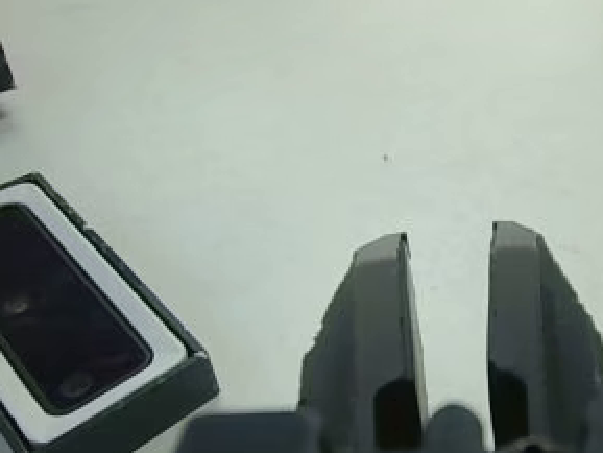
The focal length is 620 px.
**Question:** What distance is point (136, 372) from the camera at?
(1) 51 mm
(2) 184 mm
(3) 27 mm
(4) 97 mm
**Answer:** (2) 184 mm

**Question:** Guess how far point (288, 303) is from the lens.
(1) 483 mm
(2) 227 mm
**Answer:** (2) 227 mm

**Question:** What's the depth to point (34, 21)?
(1) 386 mm
(2) 202 mm
(3) 738 mm
**Answer:** (1) 386 mm

